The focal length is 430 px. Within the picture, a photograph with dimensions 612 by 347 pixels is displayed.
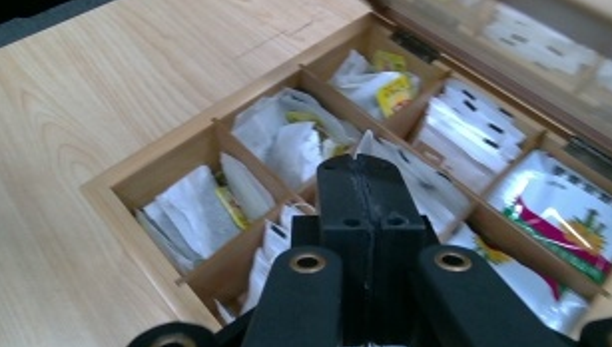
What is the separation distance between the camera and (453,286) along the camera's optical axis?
0.217 feet

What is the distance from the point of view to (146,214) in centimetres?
25.0

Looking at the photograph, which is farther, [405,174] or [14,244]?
[14,244]

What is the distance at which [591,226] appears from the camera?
8.75 inches

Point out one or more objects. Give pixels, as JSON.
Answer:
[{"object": "tea bag", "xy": [365, 146]}]

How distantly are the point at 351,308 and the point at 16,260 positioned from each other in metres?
0.282

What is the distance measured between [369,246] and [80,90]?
361mm

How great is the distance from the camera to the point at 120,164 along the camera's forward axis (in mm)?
236

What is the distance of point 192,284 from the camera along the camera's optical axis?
203 millimetres

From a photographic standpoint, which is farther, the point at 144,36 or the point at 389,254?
the point at 144,36

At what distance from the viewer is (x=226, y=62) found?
390mm

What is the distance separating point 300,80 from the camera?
0.936ft

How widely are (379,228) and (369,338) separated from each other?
0.021 metres

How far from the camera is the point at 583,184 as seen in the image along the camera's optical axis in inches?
9.37

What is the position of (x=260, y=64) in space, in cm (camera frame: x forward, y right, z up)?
(38.9, -4.1, 9.8)

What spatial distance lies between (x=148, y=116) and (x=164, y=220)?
139 millimetres

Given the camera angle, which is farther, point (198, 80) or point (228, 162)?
point (198, 80)

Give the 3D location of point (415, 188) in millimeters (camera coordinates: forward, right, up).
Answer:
(229, 58, -8)
